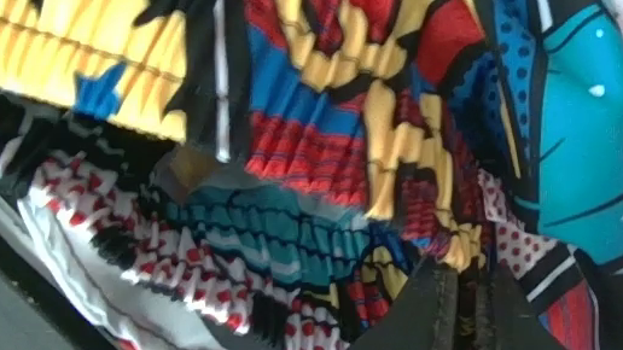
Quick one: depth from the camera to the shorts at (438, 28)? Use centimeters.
About 13.3 cm from the camera.
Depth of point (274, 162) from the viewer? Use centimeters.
12.1 cm from the camera.
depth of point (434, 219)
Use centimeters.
Depth: 12.9 cm.
